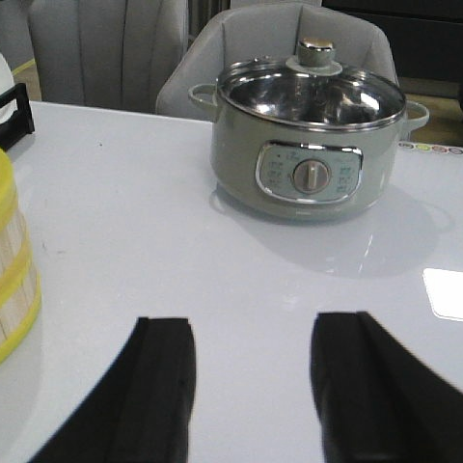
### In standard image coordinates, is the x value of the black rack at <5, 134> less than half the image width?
Yes.

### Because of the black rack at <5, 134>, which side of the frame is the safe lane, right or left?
Right.

